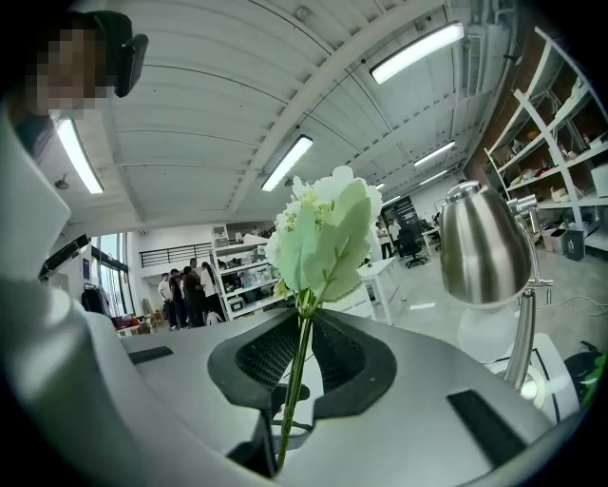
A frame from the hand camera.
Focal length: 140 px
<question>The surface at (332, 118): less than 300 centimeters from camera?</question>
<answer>Yes</answer>
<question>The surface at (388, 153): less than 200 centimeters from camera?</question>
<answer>No</answer>
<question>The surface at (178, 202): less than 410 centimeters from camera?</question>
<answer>Yes</answer>
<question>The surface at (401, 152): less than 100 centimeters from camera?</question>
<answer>No</answer>
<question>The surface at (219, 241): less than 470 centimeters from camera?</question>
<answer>Yes</answer>
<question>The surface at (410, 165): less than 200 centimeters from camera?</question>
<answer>No</answer>
